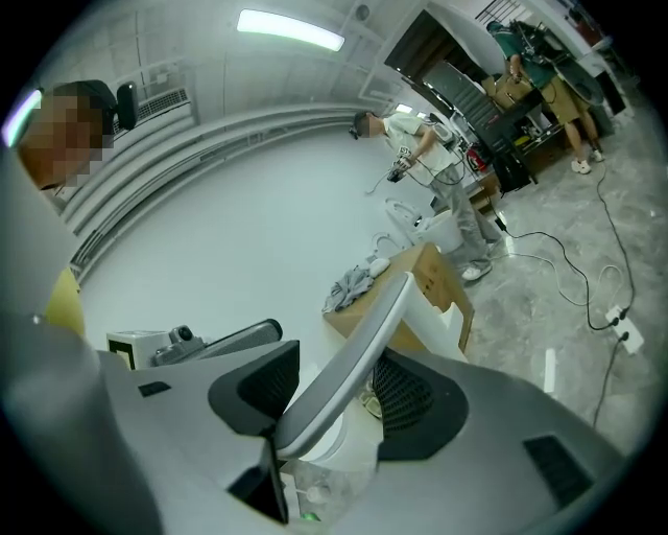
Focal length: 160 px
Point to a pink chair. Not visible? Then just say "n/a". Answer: n/a
